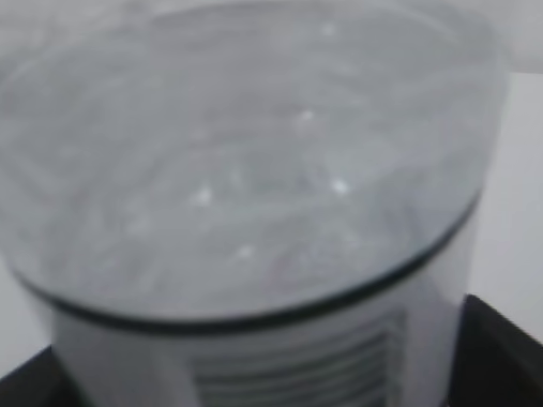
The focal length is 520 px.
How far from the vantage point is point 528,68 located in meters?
0.347

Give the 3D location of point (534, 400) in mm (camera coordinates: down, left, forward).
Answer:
(28, -38, 74)

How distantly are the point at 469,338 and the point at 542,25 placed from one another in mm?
302

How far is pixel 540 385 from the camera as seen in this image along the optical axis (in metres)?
0.074

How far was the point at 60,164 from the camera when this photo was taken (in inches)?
11.76

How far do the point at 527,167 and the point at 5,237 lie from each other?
0.273m

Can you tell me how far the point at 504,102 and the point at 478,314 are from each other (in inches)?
10.65

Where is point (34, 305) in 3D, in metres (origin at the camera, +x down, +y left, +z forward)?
(0.045, 0.104, 0.239)

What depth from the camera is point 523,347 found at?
85 millimetres

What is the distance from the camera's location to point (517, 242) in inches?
9.17

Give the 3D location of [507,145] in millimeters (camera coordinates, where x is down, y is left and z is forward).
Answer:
(-33, -133, 293)

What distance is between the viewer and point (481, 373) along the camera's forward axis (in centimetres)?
9.0

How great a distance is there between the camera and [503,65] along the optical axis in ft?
1.125

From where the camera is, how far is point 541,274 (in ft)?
0.712

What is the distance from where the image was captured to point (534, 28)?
33.0 centimetres
